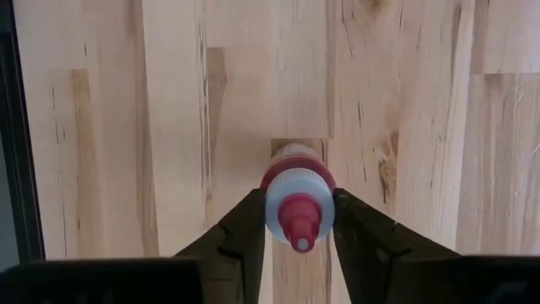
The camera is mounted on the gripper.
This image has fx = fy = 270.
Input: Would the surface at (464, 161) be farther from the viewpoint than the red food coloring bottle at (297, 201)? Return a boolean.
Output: True
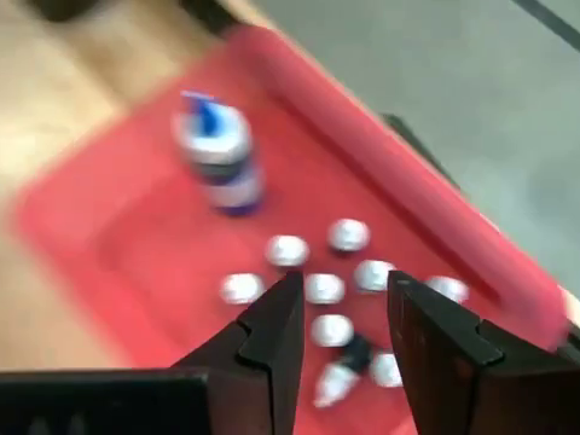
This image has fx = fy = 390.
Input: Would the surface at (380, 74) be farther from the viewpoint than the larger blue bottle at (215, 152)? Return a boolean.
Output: True
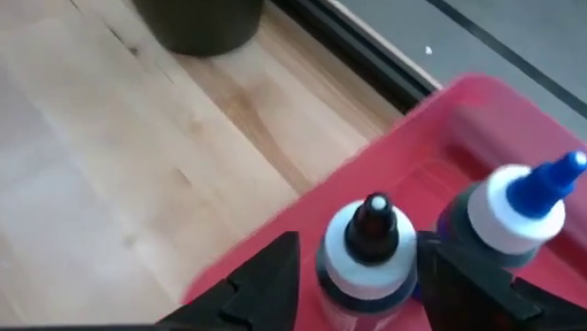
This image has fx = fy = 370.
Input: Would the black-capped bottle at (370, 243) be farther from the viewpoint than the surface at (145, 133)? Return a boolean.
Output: False
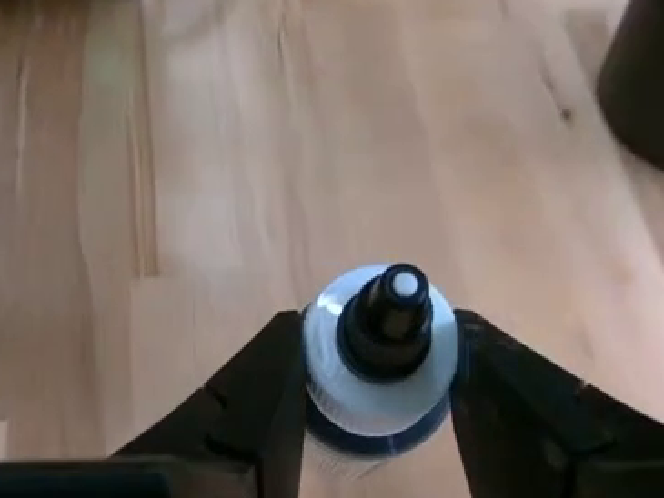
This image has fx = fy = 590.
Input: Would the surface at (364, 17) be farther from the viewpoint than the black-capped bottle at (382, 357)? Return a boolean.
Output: True
